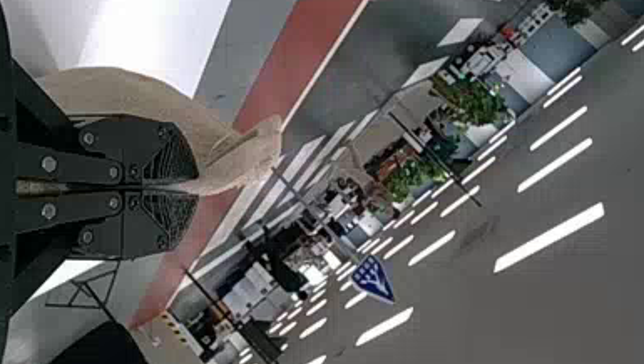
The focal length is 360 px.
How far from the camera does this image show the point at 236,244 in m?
6.917

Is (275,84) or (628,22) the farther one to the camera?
(628,22)

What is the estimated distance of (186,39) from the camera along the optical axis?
53.7 cm

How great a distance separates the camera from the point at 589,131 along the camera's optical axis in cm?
578.1

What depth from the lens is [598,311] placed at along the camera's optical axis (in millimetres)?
2384

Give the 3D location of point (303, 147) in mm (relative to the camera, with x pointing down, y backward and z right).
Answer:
(-472, -5039, -256)

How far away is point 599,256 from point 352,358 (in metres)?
3.762

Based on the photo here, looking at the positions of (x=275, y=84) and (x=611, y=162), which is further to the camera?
(x=611, y=162)

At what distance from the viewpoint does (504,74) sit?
13.029 metres

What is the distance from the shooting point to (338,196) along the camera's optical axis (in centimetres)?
858.0

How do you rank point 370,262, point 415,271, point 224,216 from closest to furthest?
point 370,262, point 224,216, point 415,271

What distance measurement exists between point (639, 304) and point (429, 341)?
7.211ft

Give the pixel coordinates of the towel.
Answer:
[233,159]

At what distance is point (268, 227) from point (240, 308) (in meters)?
2.933

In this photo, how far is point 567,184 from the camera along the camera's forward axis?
4652 millimetres

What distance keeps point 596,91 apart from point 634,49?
5.429 feet

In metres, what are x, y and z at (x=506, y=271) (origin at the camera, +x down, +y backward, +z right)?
(0.983, -3.942, 2.013)

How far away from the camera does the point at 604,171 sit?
4120mm
